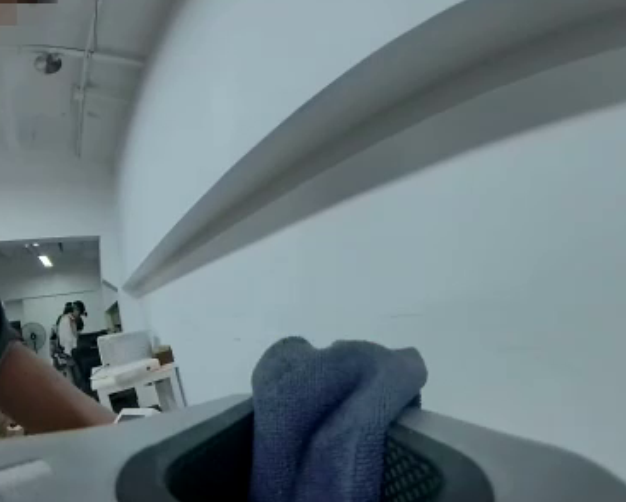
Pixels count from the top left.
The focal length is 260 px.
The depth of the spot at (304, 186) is 682 millimeters.
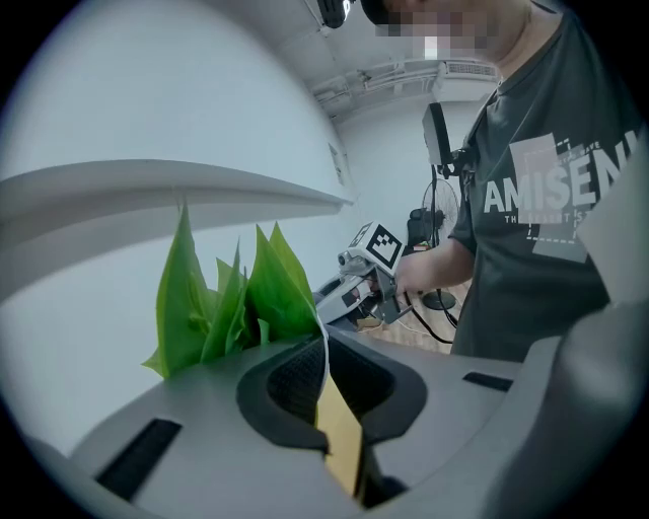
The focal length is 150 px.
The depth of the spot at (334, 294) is 200 millimeters.
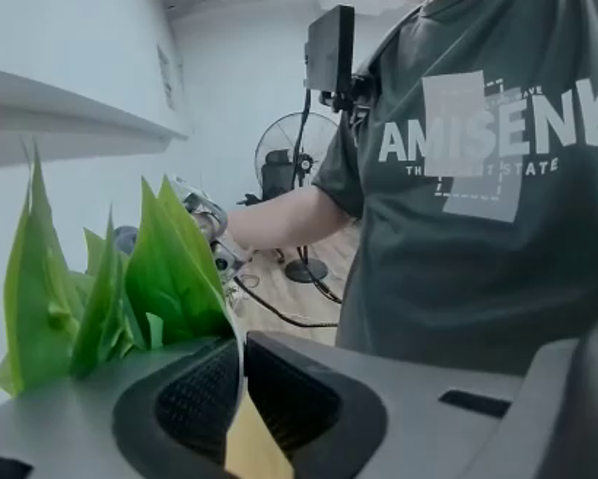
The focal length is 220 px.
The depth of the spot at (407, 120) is 174 millimeters.
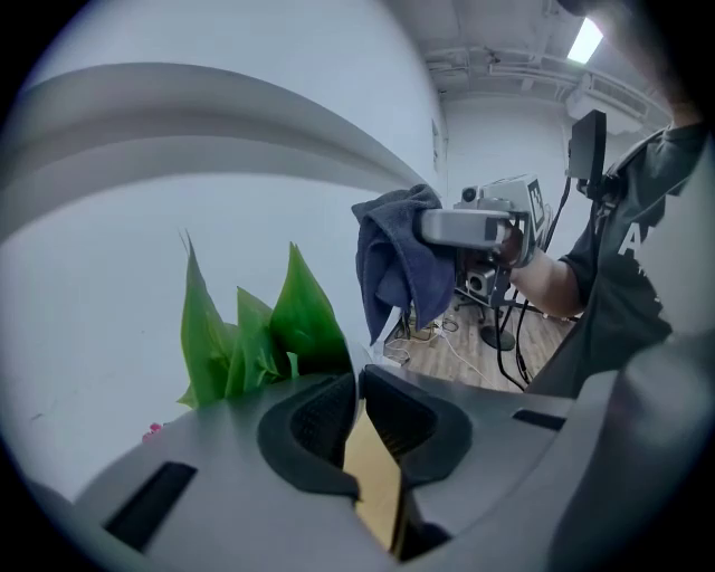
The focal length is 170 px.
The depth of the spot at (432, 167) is 1396 millimeters.
